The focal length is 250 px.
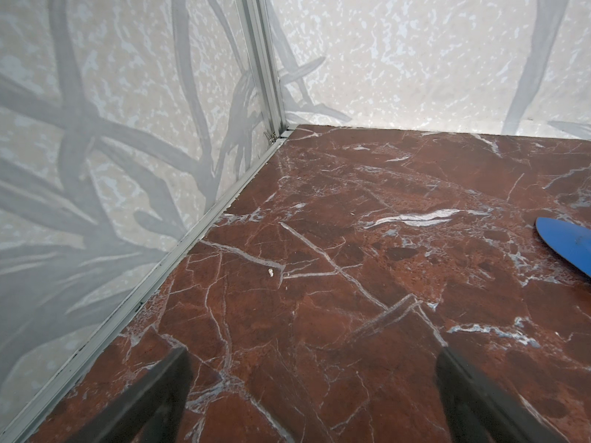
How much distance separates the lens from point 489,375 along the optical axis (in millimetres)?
148

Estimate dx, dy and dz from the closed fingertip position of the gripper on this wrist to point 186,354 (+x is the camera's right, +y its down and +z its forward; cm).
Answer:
(-4.7, -0.4, 0.3)

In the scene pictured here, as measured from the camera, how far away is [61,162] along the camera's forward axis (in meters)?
0.239

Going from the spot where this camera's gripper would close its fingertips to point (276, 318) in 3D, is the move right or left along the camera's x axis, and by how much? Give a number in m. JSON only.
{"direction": "left", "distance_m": 0.021}

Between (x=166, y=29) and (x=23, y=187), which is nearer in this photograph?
(x=23, y=187)

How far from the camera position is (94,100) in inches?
9.90

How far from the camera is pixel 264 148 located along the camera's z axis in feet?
1.651

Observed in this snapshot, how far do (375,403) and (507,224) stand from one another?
7.80 inches

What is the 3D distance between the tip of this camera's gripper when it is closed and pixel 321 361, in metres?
0.091

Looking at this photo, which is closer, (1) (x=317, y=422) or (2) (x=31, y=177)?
(1) (x=317, y=422)

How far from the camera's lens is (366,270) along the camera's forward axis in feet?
0.714

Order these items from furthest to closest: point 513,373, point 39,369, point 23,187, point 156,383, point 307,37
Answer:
point 307,37 > point 39,369 > point 23,187 > point 513,373 > point 156,383

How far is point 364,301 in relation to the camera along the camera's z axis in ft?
0.649

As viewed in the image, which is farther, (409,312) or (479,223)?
(479,223)

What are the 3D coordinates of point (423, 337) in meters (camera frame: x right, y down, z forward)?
(0.091, 0.077, 0.171)

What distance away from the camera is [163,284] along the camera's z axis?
0.812 feet

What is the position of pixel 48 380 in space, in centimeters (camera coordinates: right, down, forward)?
(-23.3, 14.1, 25.4)

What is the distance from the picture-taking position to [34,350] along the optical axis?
24.3cm

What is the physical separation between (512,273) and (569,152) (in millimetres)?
215

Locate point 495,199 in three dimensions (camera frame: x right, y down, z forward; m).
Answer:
(0.213, -0.022, 0.248)

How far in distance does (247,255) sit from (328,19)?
348 millimetres

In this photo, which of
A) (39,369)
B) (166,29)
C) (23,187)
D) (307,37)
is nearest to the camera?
(23,187)

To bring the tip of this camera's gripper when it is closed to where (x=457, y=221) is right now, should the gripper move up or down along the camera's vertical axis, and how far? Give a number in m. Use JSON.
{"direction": "up", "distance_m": 0.050}

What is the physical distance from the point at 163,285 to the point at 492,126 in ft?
1.572

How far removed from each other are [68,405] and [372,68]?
0.486m

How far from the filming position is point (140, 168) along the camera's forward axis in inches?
11.80

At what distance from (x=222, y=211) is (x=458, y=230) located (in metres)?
0.259
